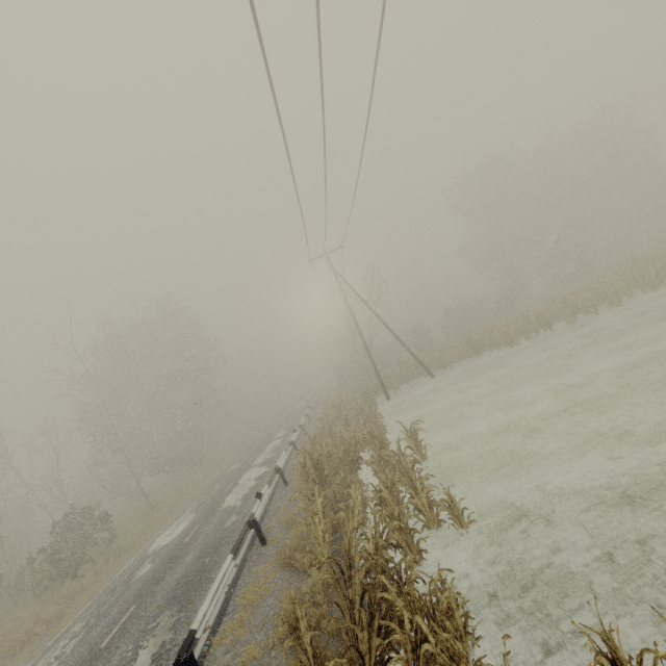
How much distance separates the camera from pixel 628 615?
472 centimetres

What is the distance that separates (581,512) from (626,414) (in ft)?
14.2

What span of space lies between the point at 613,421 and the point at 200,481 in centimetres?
2860

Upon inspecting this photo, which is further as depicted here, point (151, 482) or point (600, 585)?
point (151, 482)

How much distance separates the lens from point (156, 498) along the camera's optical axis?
28188 millimetres

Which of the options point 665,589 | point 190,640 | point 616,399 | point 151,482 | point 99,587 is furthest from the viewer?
point 151,482

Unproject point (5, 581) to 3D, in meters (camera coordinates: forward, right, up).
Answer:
(18.06, -17.75, -13.46)

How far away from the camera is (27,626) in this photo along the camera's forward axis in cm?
1287

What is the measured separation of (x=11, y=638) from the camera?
12.2 metres

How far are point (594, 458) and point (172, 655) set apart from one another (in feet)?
35.9

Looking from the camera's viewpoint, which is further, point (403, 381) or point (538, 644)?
point (403, 381)

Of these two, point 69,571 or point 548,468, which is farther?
point 69,571

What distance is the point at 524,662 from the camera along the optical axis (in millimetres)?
4762

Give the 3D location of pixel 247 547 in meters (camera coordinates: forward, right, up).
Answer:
(11.08, -2.86, -7.15)

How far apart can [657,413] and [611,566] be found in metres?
5.49

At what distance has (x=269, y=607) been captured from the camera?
7770 millimetres

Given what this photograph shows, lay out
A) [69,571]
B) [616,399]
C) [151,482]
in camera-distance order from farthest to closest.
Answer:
1. [151,482]
2. [69,571]
3. [616,399]
